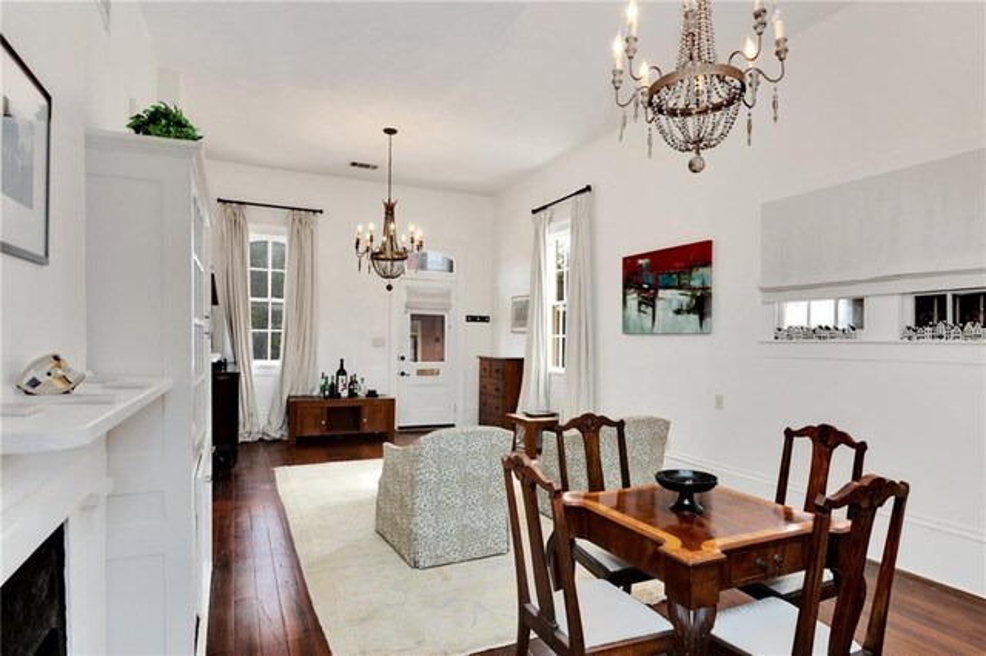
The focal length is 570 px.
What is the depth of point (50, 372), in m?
1.486
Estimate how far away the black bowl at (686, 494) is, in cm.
215.6
